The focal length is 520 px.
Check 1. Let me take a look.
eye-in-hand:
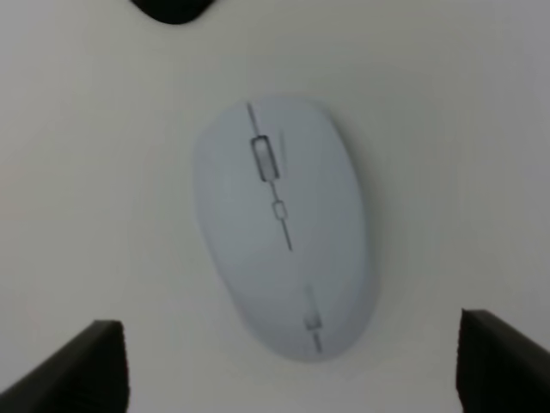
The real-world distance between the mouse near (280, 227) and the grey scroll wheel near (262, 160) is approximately 1.0 in.
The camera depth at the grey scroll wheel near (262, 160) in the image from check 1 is 7.4 in.
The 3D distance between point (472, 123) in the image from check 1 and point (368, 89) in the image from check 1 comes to 1.6 in.
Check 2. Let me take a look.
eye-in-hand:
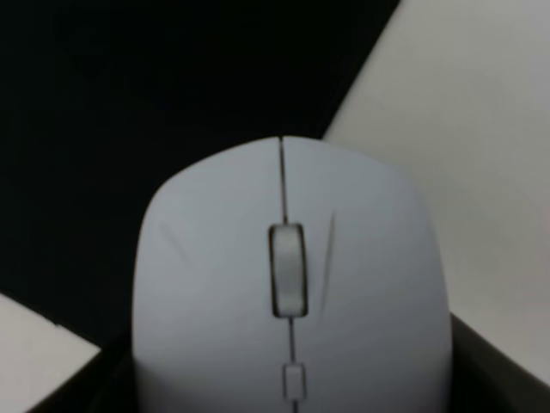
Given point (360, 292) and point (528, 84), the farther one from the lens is point (528, 84).
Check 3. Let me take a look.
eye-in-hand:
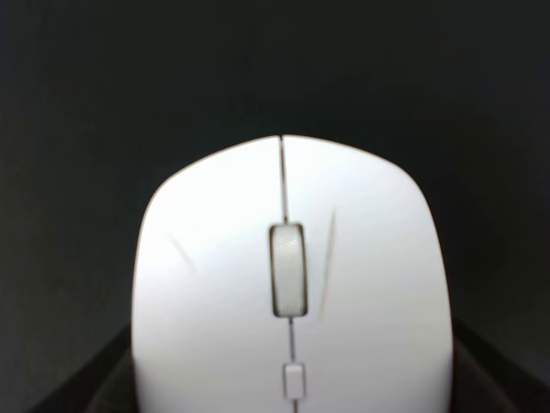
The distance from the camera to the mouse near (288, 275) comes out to 4.0 in.
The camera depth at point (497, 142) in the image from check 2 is 7.4 in.
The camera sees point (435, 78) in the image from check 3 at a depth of 5.5 in.
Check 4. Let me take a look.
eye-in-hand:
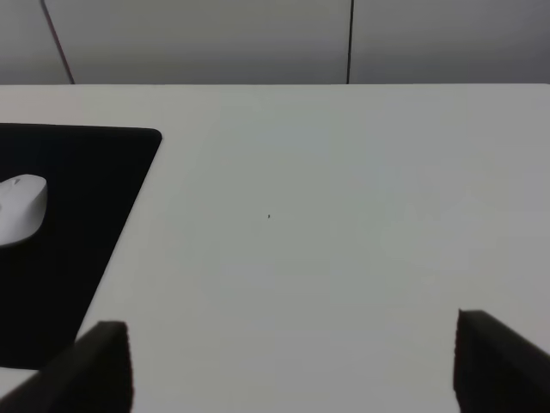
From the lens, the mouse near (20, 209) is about 20.4 in away.
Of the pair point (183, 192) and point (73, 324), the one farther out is point (183, 192).
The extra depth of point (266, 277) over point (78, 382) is 14.4 in.
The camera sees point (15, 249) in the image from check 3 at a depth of 6.0 in.
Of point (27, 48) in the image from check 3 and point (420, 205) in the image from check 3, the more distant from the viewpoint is point (27, 48) in the image from check 3.
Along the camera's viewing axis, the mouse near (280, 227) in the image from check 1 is 7.3 in out.
